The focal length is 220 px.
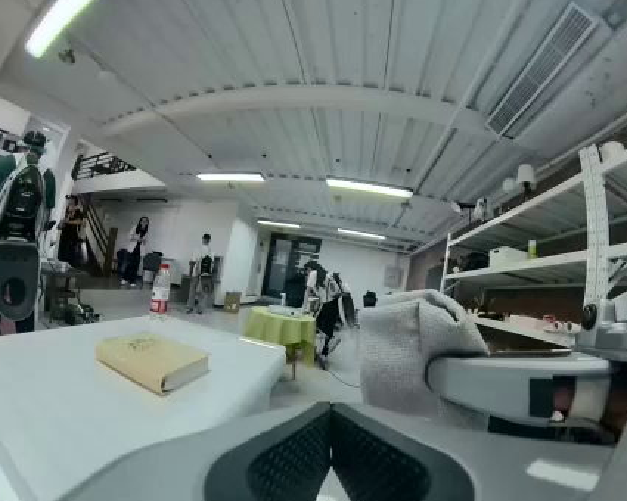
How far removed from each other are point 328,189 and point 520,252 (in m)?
3.56

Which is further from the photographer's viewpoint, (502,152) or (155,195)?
(155,195)

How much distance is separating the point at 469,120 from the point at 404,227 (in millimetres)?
3889

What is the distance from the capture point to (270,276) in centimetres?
566.8

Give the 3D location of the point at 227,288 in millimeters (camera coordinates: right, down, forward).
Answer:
(-2113, 877, 5288)

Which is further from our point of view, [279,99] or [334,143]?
[334,143]

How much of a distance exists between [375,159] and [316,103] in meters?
1.39

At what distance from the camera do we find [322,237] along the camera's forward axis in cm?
569.0

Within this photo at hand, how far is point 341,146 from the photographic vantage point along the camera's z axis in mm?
3095

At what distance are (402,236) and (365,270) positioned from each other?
1.26 m

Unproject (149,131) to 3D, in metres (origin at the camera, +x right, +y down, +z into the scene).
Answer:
(-2.548, -1.959, 3.019)

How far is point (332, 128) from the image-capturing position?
275.6 centimetres

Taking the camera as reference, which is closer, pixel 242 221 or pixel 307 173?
pixel 307 173

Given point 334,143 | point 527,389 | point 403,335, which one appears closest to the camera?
point 527,389

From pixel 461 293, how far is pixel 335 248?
10.782ft

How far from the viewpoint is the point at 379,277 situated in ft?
17.41

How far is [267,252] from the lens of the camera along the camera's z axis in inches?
240.34

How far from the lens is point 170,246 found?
17.104 feet

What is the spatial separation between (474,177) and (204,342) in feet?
12.27

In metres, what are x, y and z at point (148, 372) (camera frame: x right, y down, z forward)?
(-0.329, 0.220, 0.340)

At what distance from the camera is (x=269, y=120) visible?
9.129ft

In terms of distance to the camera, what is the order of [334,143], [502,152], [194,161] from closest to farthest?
1. [502,152]
2. [334,143]
3. [194,161]

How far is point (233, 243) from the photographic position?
5.46 m
